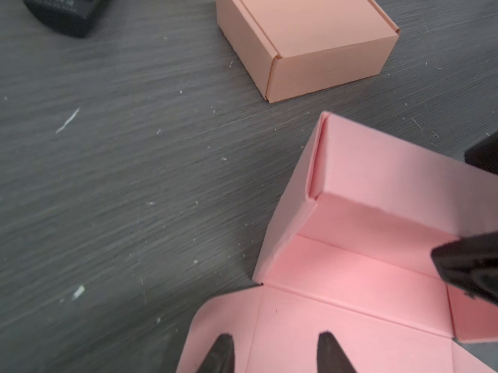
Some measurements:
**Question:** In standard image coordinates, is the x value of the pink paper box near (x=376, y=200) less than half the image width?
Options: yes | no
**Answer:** no

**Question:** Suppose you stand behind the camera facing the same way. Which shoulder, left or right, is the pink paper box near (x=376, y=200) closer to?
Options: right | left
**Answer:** right

